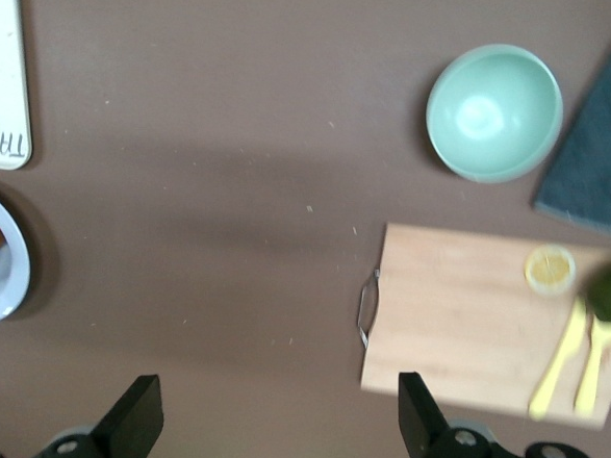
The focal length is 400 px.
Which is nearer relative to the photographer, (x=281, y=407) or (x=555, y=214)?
(x=555, y=214)

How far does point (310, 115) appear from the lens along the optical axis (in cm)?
49.1

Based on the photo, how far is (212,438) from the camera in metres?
0.627

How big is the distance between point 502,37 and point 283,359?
491mm

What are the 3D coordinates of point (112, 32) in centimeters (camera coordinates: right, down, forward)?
(-23.7, -24.1, 49.4)

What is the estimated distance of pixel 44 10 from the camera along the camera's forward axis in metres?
0.497

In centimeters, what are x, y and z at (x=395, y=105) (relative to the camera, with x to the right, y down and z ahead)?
(10.6, -14.6, 47.7)

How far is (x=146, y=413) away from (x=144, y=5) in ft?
1.639

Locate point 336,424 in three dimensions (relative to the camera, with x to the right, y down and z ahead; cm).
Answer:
(4.6, 29.0, 59.3)

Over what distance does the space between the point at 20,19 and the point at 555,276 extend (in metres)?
0.737

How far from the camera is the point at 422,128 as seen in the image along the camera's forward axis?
18.91 inches

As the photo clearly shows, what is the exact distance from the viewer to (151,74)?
1.644 ft

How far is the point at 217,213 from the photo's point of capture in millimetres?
535

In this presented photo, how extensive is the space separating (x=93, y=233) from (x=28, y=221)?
9.9cm

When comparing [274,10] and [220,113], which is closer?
[274,10]

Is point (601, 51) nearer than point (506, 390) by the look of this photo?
Yes

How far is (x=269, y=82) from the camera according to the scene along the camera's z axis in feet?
1.598

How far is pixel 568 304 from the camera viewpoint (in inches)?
19.76

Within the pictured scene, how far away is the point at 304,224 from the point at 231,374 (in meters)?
0.255

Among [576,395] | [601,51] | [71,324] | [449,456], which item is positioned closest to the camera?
[449,456]

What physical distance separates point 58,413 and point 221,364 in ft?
0.994

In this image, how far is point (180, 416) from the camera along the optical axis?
62.3 centimetres

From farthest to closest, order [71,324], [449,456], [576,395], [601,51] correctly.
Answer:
[71,324]
[576,395]
[601,51]
[449,456]
